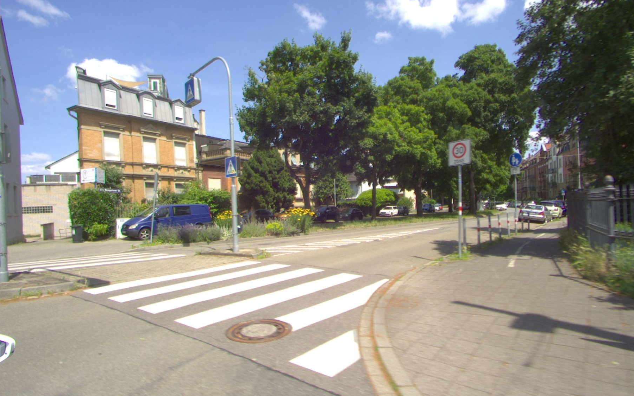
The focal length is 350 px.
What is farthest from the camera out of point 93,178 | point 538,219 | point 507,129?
point 507,129

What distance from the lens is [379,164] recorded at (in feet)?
91.6

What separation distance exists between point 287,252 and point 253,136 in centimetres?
1160

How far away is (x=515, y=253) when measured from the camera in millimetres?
9125

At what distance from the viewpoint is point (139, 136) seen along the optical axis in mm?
25128

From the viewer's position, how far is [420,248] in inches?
467

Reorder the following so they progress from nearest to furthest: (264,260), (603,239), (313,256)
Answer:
1. (603,239)
2. (264,260)
3. (313,256)

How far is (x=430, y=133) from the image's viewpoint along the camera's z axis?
987 inches

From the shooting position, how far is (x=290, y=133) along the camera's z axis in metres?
19.4

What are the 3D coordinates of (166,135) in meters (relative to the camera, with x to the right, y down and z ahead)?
(-11.61, -4.59, 26.87)

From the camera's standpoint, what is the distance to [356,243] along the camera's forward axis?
13420 millimetres

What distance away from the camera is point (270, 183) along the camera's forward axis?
101 feet

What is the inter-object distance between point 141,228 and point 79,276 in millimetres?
12159

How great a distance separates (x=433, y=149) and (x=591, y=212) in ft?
63.1

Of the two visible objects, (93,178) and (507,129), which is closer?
(93,178)

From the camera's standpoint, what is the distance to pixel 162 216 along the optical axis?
2110cm

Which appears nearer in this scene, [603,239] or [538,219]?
[603,239]

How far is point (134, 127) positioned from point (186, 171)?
4995mm

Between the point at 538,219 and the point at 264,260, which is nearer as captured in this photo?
the point at 264,260

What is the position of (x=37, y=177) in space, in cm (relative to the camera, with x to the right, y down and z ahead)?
(-3497, -243, 4380)

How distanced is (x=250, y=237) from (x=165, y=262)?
24.7 ft

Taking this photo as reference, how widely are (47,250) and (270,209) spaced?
57.2 feet

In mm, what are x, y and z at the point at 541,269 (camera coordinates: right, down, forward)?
(4469, 1380, 6809)
